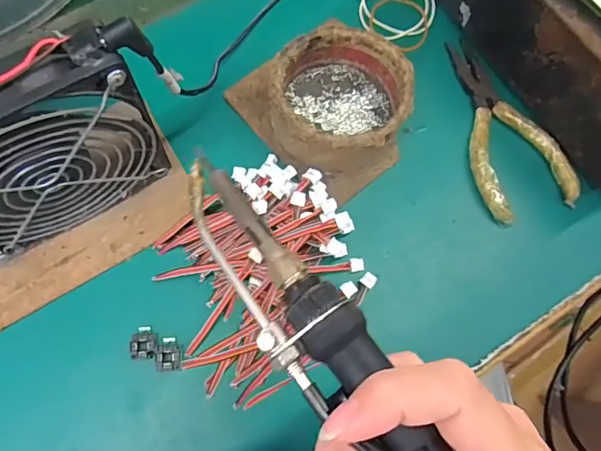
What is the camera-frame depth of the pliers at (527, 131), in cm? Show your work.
Opposite edges: (446, 43), (573, 206)
Real size parallel to the image plane ≈ 13.5 cm
Size in pixels = sqrt((573 - 446)^2 + (206 - 43)^2) = 207 px
Focal length ≈ 490 px
Depth = focal length * real size / size in pixels = 490 * 13.5 / 207 = 32.0 cm
